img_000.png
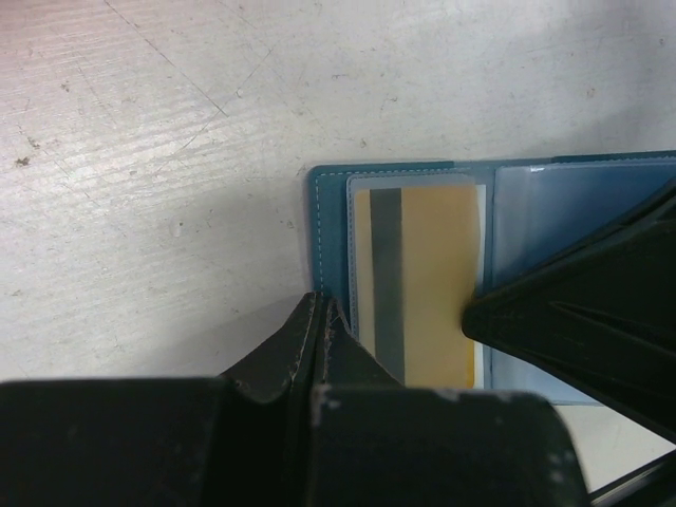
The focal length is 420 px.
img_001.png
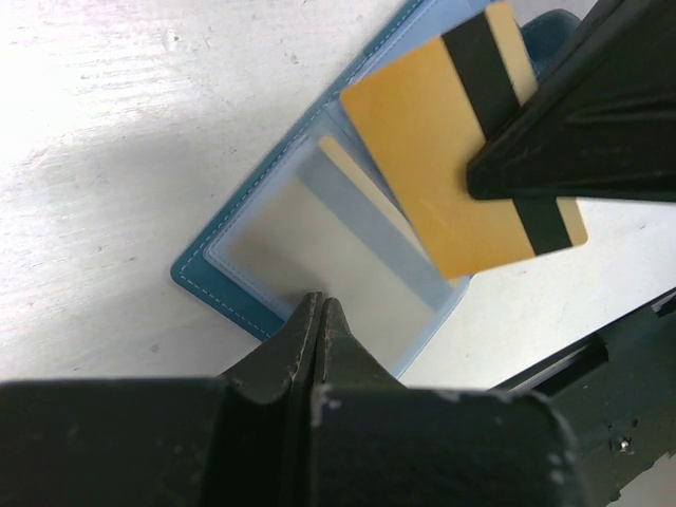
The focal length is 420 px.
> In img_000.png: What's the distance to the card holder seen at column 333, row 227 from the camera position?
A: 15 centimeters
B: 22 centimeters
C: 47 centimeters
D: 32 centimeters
A: 15 centimeters
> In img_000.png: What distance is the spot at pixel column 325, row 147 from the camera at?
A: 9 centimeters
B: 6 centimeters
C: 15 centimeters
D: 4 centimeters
C: 15 centimeters
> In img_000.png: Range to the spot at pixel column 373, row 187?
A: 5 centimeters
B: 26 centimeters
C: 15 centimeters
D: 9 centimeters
C: 15 centimeters
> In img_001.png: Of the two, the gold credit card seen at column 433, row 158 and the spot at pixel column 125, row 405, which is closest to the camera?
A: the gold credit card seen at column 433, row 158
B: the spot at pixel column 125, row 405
B: the spot at pixel column 125, row 405
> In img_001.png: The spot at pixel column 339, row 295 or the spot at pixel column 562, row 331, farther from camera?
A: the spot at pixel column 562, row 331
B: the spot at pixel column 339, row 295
A: the spot at pixel column 562, row 331
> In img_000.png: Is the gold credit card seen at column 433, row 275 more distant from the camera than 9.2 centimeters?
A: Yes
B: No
A: Yes
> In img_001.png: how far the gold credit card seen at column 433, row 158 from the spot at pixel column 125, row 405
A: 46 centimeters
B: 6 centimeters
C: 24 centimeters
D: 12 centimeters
D: 12 centimeters
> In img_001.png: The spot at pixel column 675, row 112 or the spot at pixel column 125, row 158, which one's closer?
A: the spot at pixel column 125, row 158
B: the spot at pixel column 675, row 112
B: the spot at pixel column 675, row 112
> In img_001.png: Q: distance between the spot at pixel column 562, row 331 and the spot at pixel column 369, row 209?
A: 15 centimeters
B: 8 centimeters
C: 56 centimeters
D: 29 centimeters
A: 15 centimeters
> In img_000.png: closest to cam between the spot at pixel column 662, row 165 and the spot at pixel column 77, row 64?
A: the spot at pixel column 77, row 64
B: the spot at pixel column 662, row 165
A: the spot at pixel column 77, row 64
